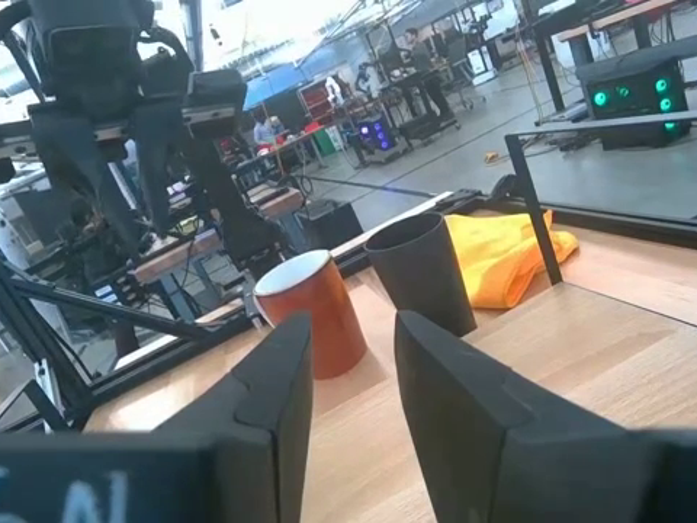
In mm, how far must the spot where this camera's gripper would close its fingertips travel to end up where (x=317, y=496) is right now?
231

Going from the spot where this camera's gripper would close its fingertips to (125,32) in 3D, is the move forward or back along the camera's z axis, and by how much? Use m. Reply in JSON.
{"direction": "forward", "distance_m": 0.149}

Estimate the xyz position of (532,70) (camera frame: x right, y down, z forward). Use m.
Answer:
(1.431, -1.495, 3.778)

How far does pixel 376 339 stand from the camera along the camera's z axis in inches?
22.06

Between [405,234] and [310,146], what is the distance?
4.00 m

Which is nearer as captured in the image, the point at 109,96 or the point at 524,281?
the point at 109,96

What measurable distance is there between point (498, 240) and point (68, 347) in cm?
68.5

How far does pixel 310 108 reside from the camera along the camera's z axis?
13.961 ft

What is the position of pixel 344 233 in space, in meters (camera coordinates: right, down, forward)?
(-0.023, -0.145, 2.416)

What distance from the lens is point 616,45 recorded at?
313.3 centimetres

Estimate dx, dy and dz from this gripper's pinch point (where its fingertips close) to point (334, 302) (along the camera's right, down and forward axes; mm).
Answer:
(-17, 25, 385)

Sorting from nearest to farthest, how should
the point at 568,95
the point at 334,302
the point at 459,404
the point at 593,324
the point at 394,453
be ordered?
the point at 459,404 → the point at 394,453 → the point at 593,324 → the point at 334,302 → the point at 568,95

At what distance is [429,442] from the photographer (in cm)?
8.5

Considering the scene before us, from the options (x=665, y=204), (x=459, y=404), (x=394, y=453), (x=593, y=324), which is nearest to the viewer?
(x=459, y=404)

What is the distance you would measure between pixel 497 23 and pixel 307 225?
2944 mm

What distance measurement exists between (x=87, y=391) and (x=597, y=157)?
134.23 inches

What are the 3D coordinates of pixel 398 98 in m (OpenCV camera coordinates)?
(0.444, -1.472, 4.272)

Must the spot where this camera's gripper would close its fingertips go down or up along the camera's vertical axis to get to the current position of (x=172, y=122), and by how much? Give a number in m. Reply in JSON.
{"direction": "up", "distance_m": 0.106}

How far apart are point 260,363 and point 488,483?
37 mm

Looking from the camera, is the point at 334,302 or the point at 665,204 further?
the point at 665,204

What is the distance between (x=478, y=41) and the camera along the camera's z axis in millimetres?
4139

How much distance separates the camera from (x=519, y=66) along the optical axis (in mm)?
4134

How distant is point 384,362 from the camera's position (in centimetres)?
50.5

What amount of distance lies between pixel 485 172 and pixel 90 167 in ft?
10.43

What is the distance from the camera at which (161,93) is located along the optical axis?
298 mm

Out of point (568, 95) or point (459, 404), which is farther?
point (568, 95)

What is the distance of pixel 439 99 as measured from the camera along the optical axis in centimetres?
428.1
